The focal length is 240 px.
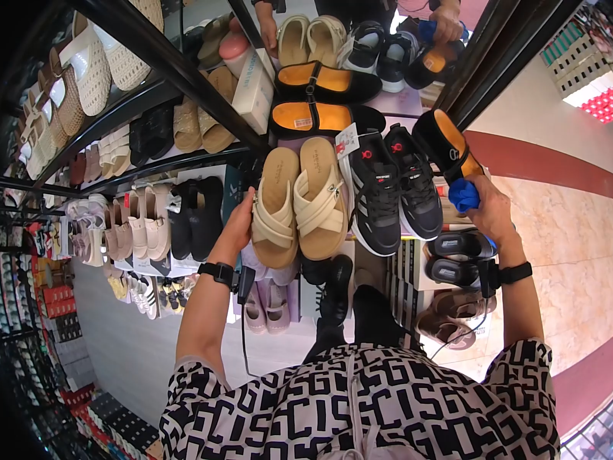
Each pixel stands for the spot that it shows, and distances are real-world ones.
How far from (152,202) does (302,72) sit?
582 mm

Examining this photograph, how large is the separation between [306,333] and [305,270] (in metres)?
0.666

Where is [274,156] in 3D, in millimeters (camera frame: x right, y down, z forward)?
(-71, -156, 483)

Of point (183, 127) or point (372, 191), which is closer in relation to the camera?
point (372, 191)

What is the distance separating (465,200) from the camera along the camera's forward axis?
0.333 m

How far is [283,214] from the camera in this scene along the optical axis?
42.5 centimetres

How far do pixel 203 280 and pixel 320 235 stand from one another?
0.772 feet

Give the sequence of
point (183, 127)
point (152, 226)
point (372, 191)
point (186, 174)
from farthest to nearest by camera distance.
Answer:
point (186, 174) > point (152, 226) > point (183, 127) > point (372, 191)

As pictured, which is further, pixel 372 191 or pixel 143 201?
pixel 143 201

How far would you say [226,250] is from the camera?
415 millimetres

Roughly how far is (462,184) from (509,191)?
1.306 meters

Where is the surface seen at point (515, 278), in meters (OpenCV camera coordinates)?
(0.325, 0.075, 0.255)

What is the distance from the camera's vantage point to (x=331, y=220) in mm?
440

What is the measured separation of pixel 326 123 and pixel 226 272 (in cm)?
37.0

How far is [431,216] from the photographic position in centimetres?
43.0

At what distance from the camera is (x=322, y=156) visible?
1.524 feet

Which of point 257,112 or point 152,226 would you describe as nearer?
point 257,112

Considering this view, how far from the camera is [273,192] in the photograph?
483 mm

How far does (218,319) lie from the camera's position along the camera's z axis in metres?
0.353

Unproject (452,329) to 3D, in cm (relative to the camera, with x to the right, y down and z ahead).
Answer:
(41.0, 28.6, 53.4)

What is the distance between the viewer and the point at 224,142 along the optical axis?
0.465 m

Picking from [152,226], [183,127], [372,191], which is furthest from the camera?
[152,226]

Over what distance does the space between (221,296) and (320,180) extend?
0.290 metres
